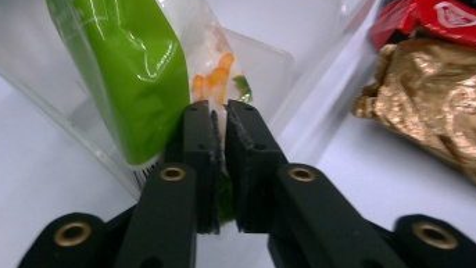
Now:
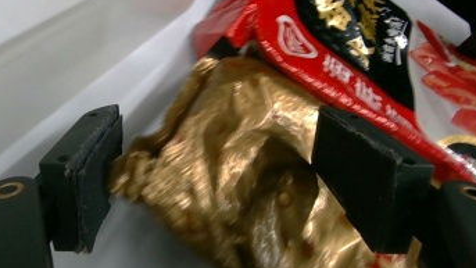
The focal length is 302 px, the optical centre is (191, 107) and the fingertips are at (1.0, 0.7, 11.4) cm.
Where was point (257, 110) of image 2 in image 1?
[434, 64]
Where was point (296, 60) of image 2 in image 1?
[459, 30]
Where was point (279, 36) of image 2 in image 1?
[440, 18]
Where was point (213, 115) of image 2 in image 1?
[403, 72]
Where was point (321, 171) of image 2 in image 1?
out of view
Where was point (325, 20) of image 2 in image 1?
out of view
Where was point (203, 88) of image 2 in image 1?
[391, 60]
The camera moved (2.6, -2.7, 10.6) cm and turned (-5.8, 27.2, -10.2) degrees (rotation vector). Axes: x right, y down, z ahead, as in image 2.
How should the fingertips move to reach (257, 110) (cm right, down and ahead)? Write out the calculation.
In image 1: (434, 64)
Lens distortion: small
Without the rotation = (434, 64) rotated by (5.8, -27.2, 10.2) degrees = (260, 68)
Parallax in y = 68 - 110 = -42 px
Pixels from centre = 68 - 107 = -39 px
Depth = (focal length · move down - pixels from centre · move ahead) / parallax = (302 · (-2.7) - (-39) · 10.6) / (-42) = (-815.4 - (-413.4)) / (-42) = -402 / (-42) = 9.6 cm
Right of the camera = (x - centre x) · depth / focal length = (257 - 191) · 9.6 / 302 = 2.1 cm
Down from the camera = (y - centre y) · depth / focal length = (110 - 107) · 9.6 / 302 = 0.1 cm
Offset = (right, down, depth) - fingertips = (2.1, 0.1, 9.6) - (1.0, 0.7, 11.4) = (1.1, -0.6, -1.8) cm
Between the fingers? maybe
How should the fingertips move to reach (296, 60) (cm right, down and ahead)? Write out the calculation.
In image 1: (459, 30)
Lens distortion: small, but there's too little parallax to triangulate reliably
Depth by eye ≈ 13.1 cm
Right of the camera = (x - centre x) · depth / focal length = (296 - 191) · 13.1 / 302 = 4.6 cm
Down from the camera = (y - centre y) · depth / focal length = (60 - 107) · 13.1 / 302 = -2.0 cm
Offset = (right, down, depth) - fingertips = (4.6, -2.0, 13.1) - (1.0, 0.7, 11.4) = (3.6, -2.7, 1.7) cm
Between the fingers? no
